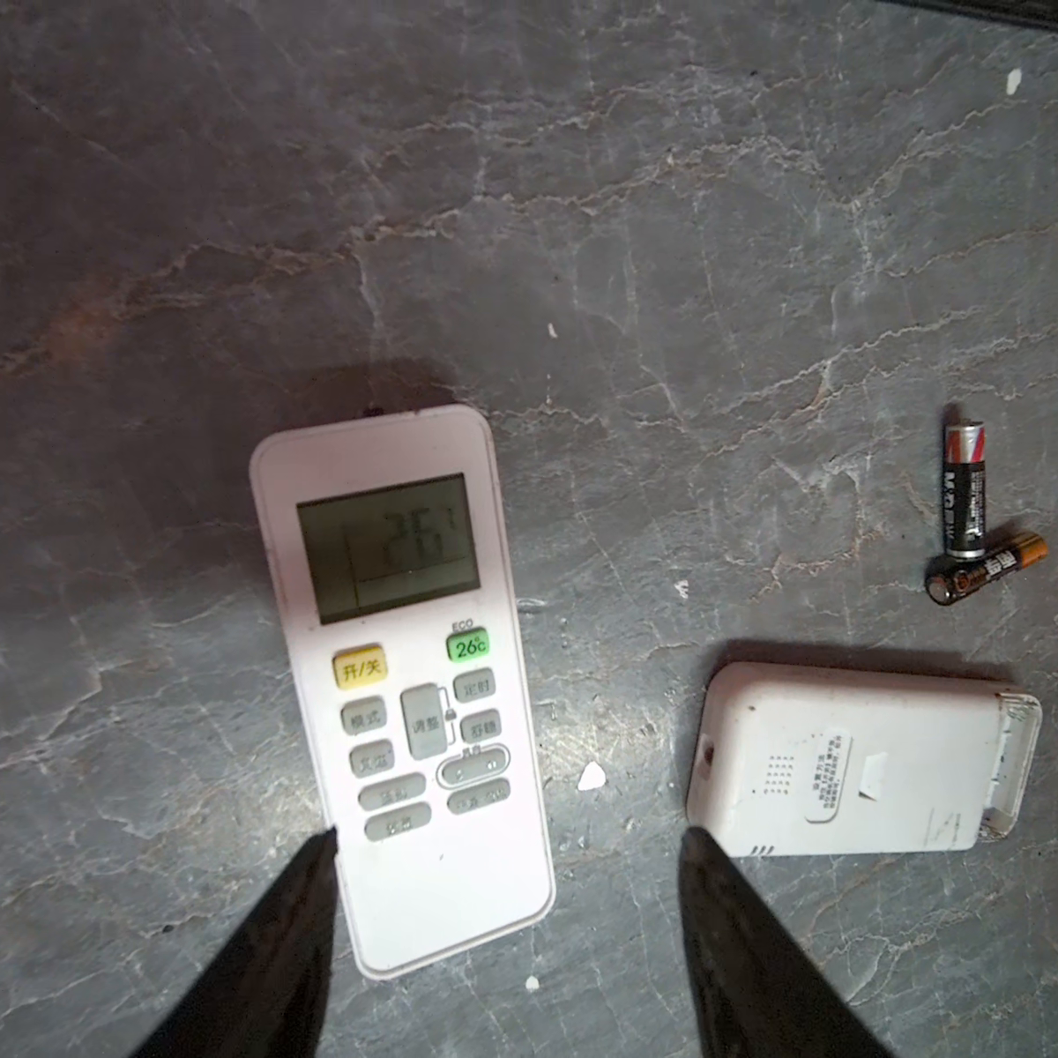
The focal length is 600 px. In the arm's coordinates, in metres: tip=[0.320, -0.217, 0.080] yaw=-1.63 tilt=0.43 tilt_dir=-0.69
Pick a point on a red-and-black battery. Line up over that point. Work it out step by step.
Red-and-black battery: pixel (964, 435)
Going straight down, the gripper lands at: (443, 721)
Offset right in the picture ≈ 0.170 m
Offset up in the picture ≈ 0.065 m
Picture right, in the arm's axes = (cos(yaw), sin(yaw)) = (cos(-1.63), sin(-1.63)) = (-0.059, -0.998)
Picture up, in the arm's axes = (-sin(yaw), cos(yaw)) = (0.998, -0.059)
Move = offset right · picture right + offset up · picture up = 0.170 · (-0.059, -0.998) + 0.065 · (0.998, -0.059) = (0.055, -0.173) m
New position = tip + move = (0.320, -0.217) + (0.055, -0.173) = (0.375, -0.390) m
Distance to move = √(0.055² + (-0.173)²) = 0.182 m
Lined up already (within 0.02 m)? 0.182 ≥ 0.02, so no
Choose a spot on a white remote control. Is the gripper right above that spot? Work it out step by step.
White remote control: pixel (376, 494)
Going straight down, the gripper lands at: (443, 721)
Offset right in the picture ≈ -0.015 m
Offset up in the picture ≈ 0.052 m
Picture right, in the arm's axes = (cos(yaw), sin(yaw)) = (cos(-1.63), sin(-1.63)) = (-0.059, -0.998)
Picture up, in the arm's axes = (-sin(yaw), cos(yaw)) = (0.998, -0.059)
Move = offset right · picture right + offset up · picture up = -0.015 · (-0.059, -0.998) + 0.052 · (0.998, -0.059) = (0.053, 0.012) m
New position = tip + move = (0.320, -0.217) + (0.053, 0.012) = (0.373, -0.205) m
Distance to move = √(0.053² + 0.012²) = 0.054 m
Lined up (within 0.02 m)? 0.054 ≥ 0.02, so no
